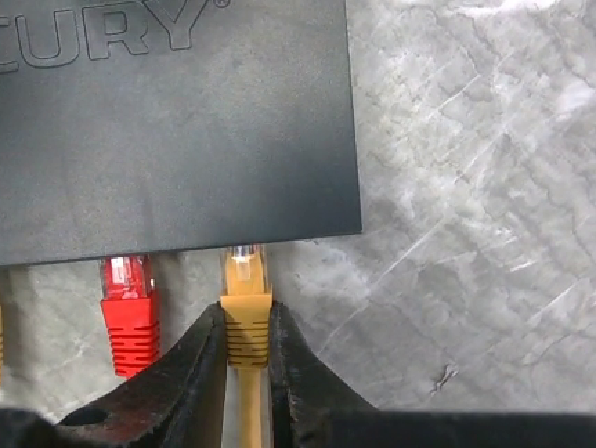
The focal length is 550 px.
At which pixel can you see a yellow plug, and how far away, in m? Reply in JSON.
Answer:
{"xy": [246, 297], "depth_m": 0.140}

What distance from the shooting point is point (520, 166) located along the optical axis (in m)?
0.148

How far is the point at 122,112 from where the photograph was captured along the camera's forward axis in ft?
0.408

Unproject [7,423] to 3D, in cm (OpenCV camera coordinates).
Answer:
(-1.8, 1.3, 3.3)

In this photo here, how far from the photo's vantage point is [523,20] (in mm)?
143

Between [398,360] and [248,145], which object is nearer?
[248,145]

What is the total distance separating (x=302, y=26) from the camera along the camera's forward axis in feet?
0.406

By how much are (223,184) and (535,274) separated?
90 millimetres

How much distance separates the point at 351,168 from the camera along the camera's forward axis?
0.128 meters

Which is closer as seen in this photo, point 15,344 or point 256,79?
point 256,79

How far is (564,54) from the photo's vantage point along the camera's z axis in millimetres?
145

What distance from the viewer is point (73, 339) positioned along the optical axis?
0.500ft

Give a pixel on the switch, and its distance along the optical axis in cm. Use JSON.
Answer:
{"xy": [75, 86], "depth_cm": 12.3}

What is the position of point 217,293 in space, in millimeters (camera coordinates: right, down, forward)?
(-23, 20, 152)

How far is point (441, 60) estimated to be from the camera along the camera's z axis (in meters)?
0.144

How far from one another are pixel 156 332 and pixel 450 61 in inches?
4.14

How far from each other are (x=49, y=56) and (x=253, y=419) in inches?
4.15
